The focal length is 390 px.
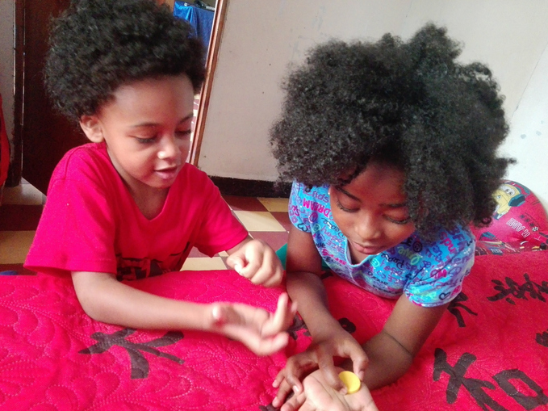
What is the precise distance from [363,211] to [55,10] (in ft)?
4.70

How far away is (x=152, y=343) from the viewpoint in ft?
1.94

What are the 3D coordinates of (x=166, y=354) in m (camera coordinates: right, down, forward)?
(-0.16, 0.22, 0.58)

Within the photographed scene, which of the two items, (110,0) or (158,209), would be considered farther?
(158,209)

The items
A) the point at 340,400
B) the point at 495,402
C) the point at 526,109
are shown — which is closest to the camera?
the point at 340,400

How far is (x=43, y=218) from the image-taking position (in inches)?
24.8

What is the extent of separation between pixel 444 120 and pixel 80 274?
0.59 meters

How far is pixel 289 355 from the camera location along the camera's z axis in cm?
67

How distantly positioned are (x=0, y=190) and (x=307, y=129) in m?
1.33

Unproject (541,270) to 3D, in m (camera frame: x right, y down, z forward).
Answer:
(0.80, 0.19, 1.16)

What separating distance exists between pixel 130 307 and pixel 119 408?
5.9 inches

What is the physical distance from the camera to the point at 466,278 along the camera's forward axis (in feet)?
3.37

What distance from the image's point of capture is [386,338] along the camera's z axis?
28.3 inches

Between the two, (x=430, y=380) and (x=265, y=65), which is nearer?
(x=430, y=380)

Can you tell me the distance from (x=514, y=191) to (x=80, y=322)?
74.0 inches

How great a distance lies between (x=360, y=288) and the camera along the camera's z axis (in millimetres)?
891

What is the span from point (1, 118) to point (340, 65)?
1.30 m

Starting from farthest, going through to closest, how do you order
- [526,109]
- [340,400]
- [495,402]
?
[526,109] → [495,402] → [340,400]

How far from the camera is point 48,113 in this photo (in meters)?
1.53

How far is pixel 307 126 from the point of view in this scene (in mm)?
601

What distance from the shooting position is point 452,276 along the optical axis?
697mm

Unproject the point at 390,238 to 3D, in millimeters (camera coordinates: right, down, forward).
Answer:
(190, 54, 640)
